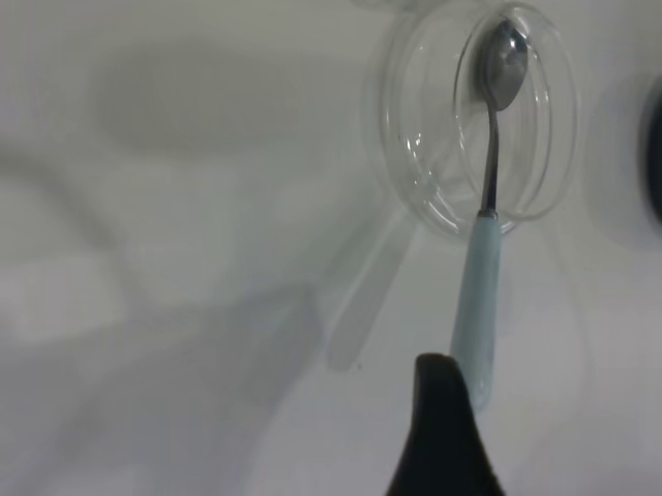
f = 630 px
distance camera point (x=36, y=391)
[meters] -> From the viewpoint of this photo, point (x=36, y=391) is 0.149 m away.
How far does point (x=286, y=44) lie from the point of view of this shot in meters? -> The distance from the camera to point (x=286, y=44) is 0.189 m.
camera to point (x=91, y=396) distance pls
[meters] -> The camera is separated from point (x=91, y=396) by 0.157 m.
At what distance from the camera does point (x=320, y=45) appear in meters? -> The z-distance from the camera to point (x=320, y=45) is 0.197 m.
